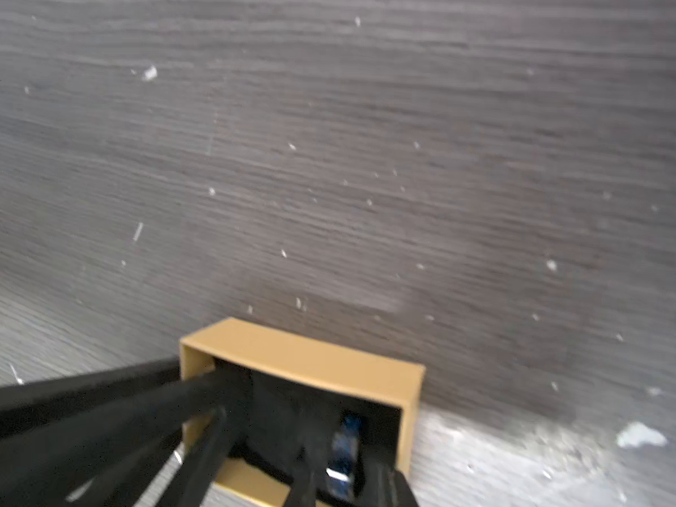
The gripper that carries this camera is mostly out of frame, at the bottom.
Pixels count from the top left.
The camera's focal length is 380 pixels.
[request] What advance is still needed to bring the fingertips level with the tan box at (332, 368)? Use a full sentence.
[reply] The forward offset of the tan box at (332, 368) from the gripper's fingertips along the tool axis is 0.029 meters.
